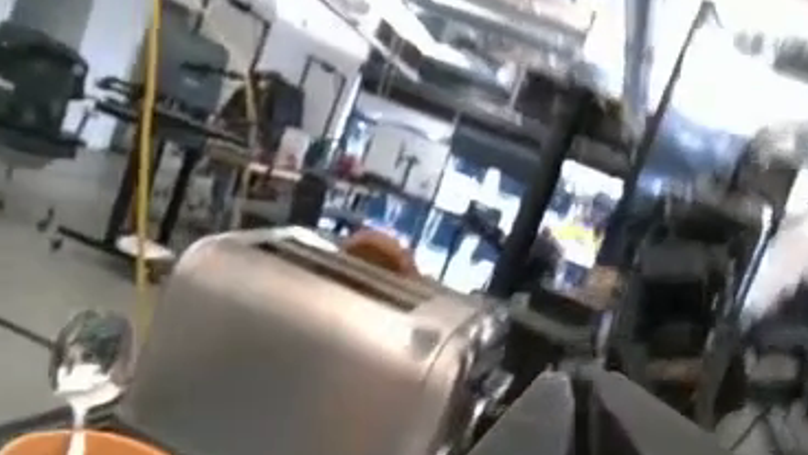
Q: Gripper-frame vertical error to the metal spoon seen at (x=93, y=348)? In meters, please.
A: Move 0.093 m down.
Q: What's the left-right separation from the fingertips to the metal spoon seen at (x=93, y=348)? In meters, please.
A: That's 0.221 m left.
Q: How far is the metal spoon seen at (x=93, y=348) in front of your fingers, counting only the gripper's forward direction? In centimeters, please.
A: It's 22.7 cm.
